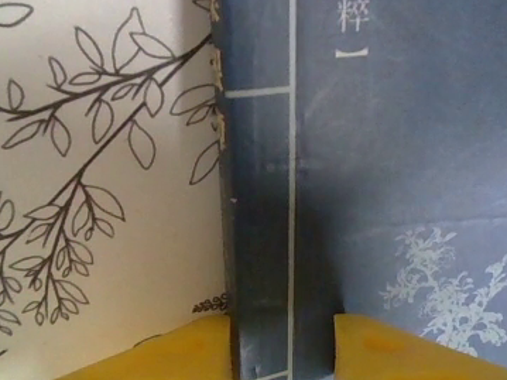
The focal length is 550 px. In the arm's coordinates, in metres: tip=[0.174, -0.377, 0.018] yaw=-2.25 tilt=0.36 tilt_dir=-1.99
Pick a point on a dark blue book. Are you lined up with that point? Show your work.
Dark blue book: at (494, 151)
Going straight down, the gripper lands at: (283, 340)
Error right in the image ~ 0.033 m
Error up in the image ~ 0.033 m
Image right, in the arm's axes = (cos(yaw), sin(yaw)) = (cos(-2.25), sin(-2.25)) = (-0.628, -0.778)
Image up, in the arm's axes = (-sin(yaw), cos(yaw)) = (0.778, -0.628)
Move = error right * image right + error up * image up = 0.033 * (-0.628, -0.778) + 0.033 * (0.778, -0.628) = (0.005, -0.046) m
New position = tip + move = (0.174, -0.377) + (0.005, -0.046) = (0.179, -0.423) m
Distance to move = sqrt(0.005**2 + (-0.046)**2) = 0.046 m
Lined up (within 0.02 m)? 0.046 >= 0.02, so no
